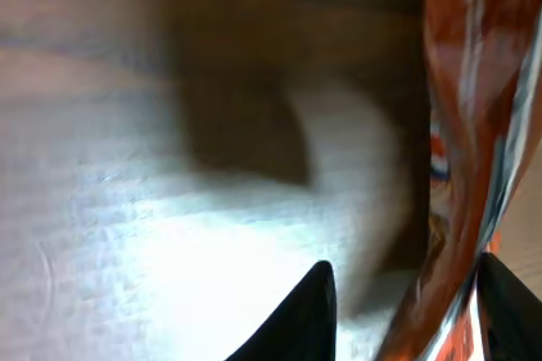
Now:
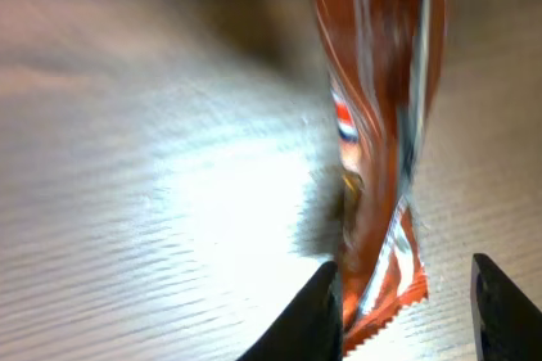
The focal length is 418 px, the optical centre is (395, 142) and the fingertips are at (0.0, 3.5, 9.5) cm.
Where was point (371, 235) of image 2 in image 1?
[443, 289]
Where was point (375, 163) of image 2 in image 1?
[463, 205]
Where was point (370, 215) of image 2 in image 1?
[447, 264]
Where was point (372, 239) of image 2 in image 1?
[442, 293]
